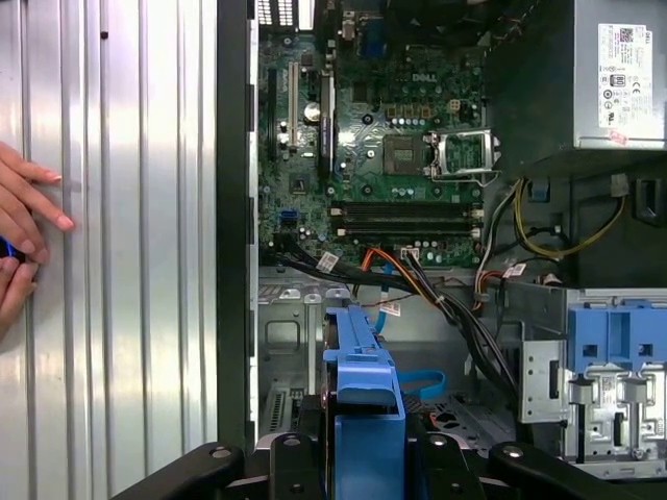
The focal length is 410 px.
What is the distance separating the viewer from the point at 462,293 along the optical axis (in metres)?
0.45

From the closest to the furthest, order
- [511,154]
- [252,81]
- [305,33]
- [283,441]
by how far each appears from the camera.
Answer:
[283,441] < [252,81] < [511,154] < [305,33]

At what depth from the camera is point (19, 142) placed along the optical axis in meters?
0.43

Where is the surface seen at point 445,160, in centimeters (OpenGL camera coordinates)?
(12.1, 10.2, -44.0)

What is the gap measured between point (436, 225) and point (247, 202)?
23.2cm

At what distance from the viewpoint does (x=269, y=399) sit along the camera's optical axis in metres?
0.41

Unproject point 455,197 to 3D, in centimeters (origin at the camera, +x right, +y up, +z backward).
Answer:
(13.3, 6.3, -44.3)

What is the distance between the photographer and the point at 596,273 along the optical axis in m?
0.41

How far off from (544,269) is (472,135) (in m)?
0.16

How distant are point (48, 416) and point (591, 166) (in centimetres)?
59.2

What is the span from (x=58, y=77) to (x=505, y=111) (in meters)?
0.47

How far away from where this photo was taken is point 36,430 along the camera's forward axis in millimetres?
432

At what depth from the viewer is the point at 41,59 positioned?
16.95 inches

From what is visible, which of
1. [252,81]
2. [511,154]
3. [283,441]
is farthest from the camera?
[511,154]

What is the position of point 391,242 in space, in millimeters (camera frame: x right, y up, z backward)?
(62, 14, -431)

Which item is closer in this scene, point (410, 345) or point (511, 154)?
point (511, 154)

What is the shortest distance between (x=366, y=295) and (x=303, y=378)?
124mm

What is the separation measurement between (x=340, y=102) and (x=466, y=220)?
0.600 feet

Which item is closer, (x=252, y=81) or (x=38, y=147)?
(x=252, y=81)

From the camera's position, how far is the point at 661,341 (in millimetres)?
298

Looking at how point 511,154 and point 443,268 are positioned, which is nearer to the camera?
point 511,154

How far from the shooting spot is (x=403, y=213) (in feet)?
1.43

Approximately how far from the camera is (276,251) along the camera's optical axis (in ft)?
1.34
